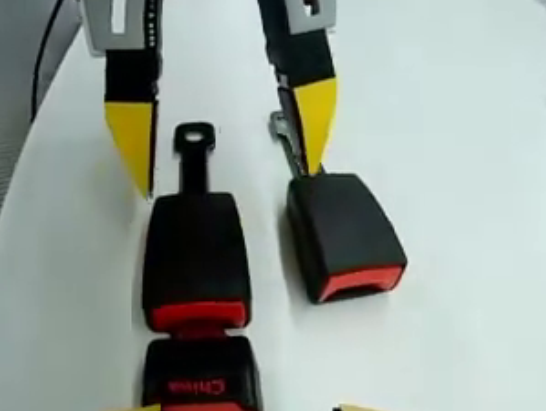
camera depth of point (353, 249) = 19.2 centimetres
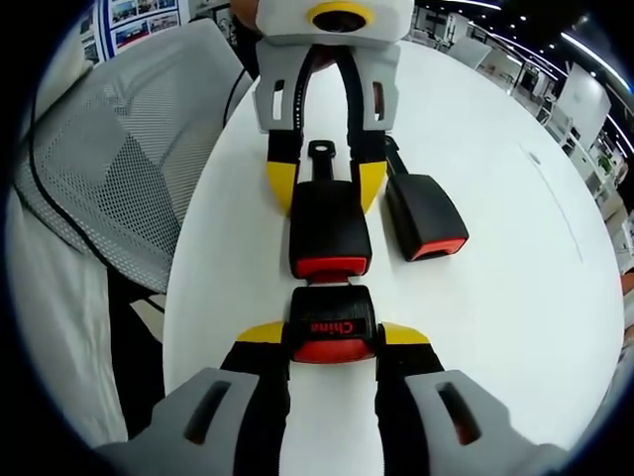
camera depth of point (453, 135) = 25.2 centimetres
